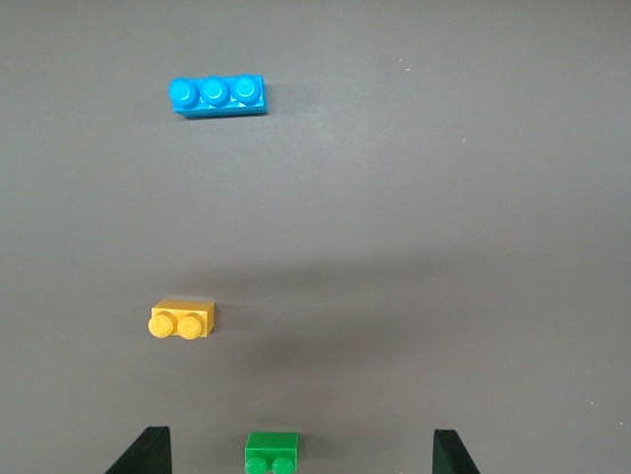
Q1. Before I pick it up, is the green brick seen at [272, 455] wider than 1.7 inches?
A. Yes
B. No
A1. A

Q2. What distance separates the blue brick seen at [217, 96] from the camera?
A. 18 inches
B. 36 inches
C. 4 inches
D. 9 inches
A2. A

Q3. How far is the blue brick seen at [217, 96] located from the yellow block seen at [183, 321]?
A. 28 inches
B. 5 inches
C. 9 inches
D. 16 inches
A3. C

